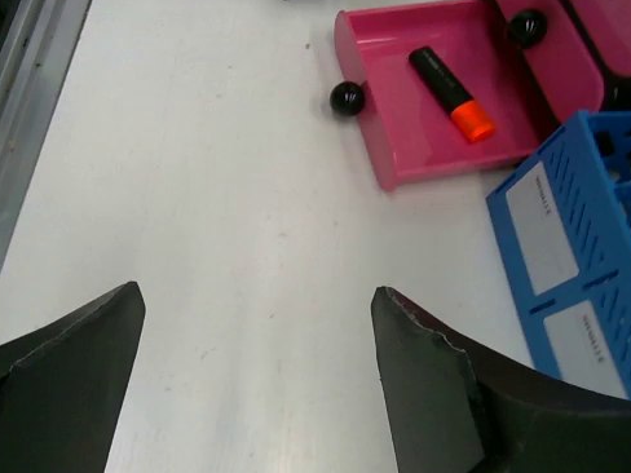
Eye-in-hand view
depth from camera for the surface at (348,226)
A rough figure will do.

I'd estimate 42 centimetres.

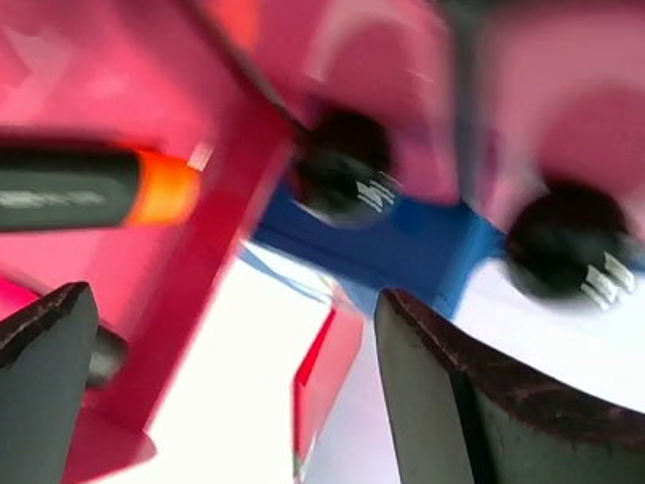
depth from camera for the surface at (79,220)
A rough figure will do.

I'd estimate 18 centimetres.

